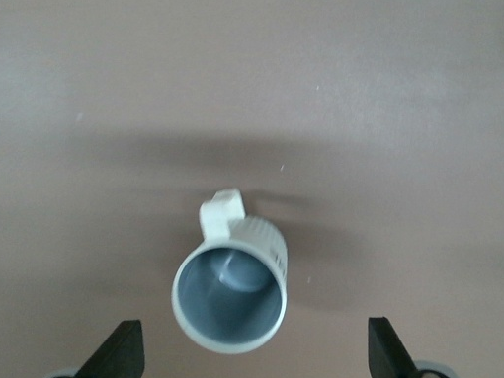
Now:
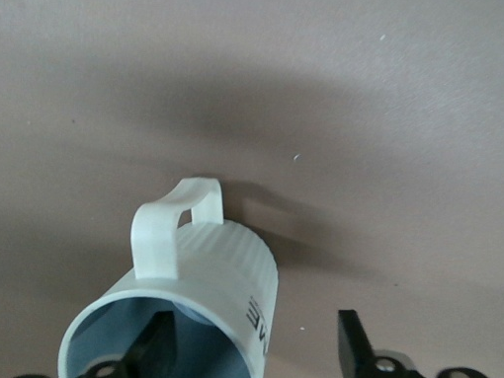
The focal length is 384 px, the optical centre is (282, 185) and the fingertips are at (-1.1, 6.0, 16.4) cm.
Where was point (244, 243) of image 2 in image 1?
[260, 225]
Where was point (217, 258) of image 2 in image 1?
[247, 229]
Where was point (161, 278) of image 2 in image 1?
[221, 237]
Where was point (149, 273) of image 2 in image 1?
[215, 236]
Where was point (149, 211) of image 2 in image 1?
[208, 204]
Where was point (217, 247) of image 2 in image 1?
[245, 226]
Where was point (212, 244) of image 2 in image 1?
[243, 226]
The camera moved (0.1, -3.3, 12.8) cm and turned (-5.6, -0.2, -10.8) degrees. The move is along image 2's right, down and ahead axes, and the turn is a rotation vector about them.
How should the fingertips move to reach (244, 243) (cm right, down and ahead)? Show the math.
In image 1: (260, 225)
Lens distortion: small
With the camera's turn undone = (260, 225) rotated by (5.6, 0.2, 10.8) degrees = (258, 183)
Disparity in y = 183 − 243 = -60 px
Pixels from centre = 183 − 185 = -2 px
Depth = (focal length × move down − pixels from centre × move ahead) ÷ disparity = (384 × (-3.3) − (-2) × 12.8) ÷ (-60) = (-1267.2 − (-25.6)) ÷ (-60) = -1241.6 ÷ (-60) = 20.7 cm
Right of the camera = (x − centre x) × depth ÷ focal length = (244 − 282) × 20.7 ÷ 384 = -2.0 cm
Down from the camera = (y − centre y) × depth ÷ focal length = (243 − 185) × 20.7 ÷ 384 = 3.1 cm
From the fingertips = (right, down, depth) − fingertips = (-2.0, 3.1, 20.7) − (-1.1, 6.0, 16.4) = (-0.9, -2.9, 4.3) cm
Is that point where the fingertips would close? no
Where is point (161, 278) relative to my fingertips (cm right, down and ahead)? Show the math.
In image 1: (221, 237)
Lens distortion: small
With the camera's turn undone = (221, 237) rotated by (5.6, 0.2, 10.8) degrees = (218, 187)
Disparity in y = 187 − 278 = -91 px
Pixels from centre = 187 − 185 = 2 px
Depth = (focal length × move down − pixels from centre × move ahead) ÷ disparity = (384 × (-3.3) − 2 × 12.8) ÷ (-91) = (-1267.2 − 25.6) ÷ (-91) = -1292.8 ÷ (-91) = 14.2 cm
Right of the camera = (x − centre x) × depth ÷ focal length = (161 − 282) × 14.2 ÷ 384 = -4.5 cm
Down from the camera = (y − centre y) × depth ÷ focal length = (278 − 185) × 14.2 ÷ 384 = 3.4 cm
From the fingertips = (right, down, depth) − fingertips = (-4.5, 3.4, 14.2) − (-1.1, 6.0, 16.4) = (-3.4, -2.6, -2.2) cm
Is that point where the fingertips would close? no
